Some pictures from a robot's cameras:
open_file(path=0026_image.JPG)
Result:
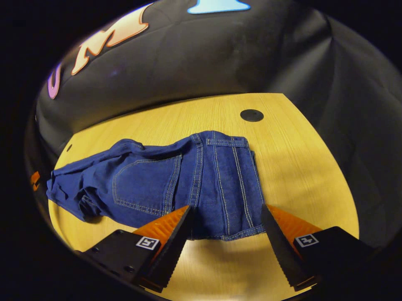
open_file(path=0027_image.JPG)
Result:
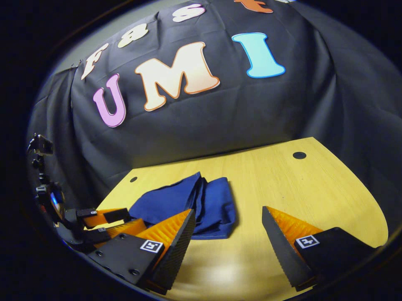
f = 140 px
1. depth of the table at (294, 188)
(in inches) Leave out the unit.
12.7
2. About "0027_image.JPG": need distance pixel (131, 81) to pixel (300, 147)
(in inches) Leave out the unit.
34.0
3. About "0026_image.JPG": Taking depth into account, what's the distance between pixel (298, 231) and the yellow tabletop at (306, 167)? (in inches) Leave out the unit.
6.5
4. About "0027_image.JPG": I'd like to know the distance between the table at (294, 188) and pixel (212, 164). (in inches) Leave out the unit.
14.5
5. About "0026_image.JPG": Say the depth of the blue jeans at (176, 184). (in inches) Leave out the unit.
7.4
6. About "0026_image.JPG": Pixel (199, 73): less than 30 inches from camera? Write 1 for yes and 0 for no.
1
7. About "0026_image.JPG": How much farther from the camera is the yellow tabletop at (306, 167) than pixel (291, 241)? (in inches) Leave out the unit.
5.0
